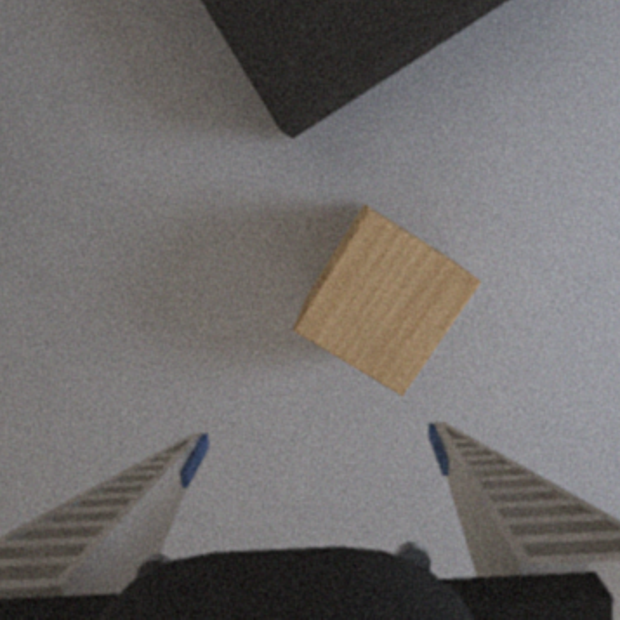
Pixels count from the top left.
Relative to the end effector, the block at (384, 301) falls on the right.
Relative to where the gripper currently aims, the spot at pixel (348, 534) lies 0.4 inches to the right and 4.3 inches down.
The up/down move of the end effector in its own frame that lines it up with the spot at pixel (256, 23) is 5.1 inches up.
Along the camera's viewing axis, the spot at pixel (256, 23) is 7.4 inches out.
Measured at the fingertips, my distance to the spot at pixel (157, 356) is 5.6 inches.
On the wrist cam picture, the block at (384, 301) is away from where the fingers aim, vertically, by 1.2 inches up.
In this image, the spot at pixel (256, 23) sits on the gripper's left.
